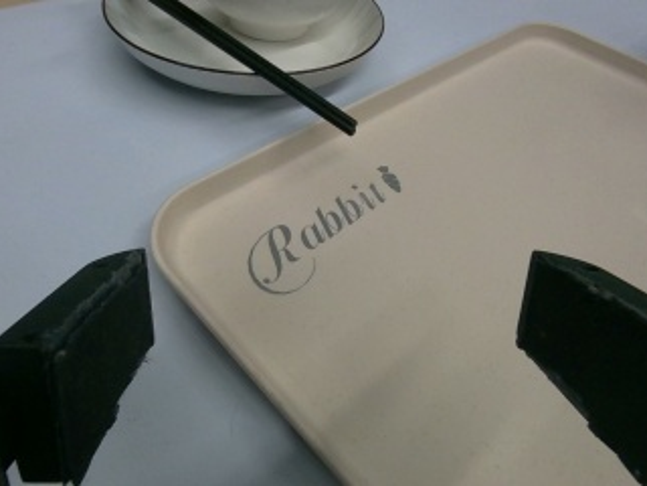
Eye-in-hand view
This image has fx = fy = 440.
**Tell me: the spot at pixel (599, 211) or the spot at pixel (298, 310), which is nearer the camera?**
spot at pixel (298, 310)

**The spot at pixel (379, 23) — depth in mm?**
294

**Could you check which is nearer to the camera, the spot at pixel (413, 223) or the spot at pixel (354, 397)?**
spot at pixel (354, 397)

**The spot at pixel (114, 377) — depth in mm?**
75

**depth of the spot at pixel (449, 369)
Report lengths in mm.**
170

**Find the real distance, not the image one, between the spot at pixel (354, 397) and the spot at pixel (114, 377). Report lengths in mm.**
100

